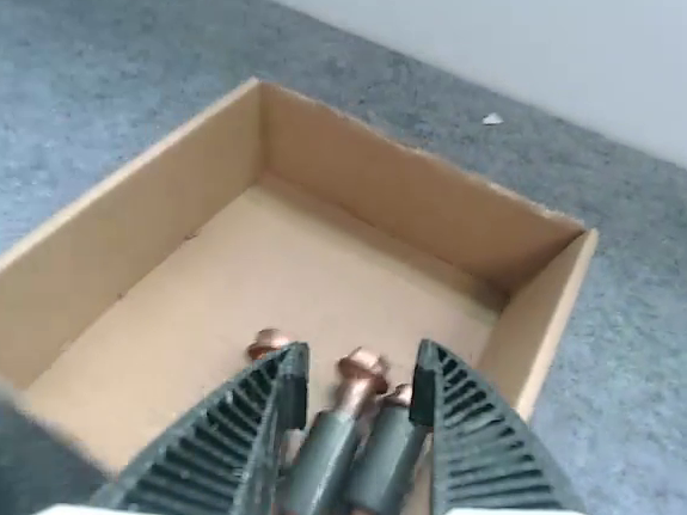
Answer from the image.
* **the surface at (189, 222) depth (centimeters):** 23.1
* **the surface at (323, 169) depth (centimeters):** 24.5
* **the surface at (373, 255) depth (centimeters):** 24.1
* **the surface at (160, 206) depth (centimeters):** 21.0
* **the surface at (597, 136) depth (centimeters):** 31.8
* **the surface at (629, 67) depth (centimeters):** 29.0
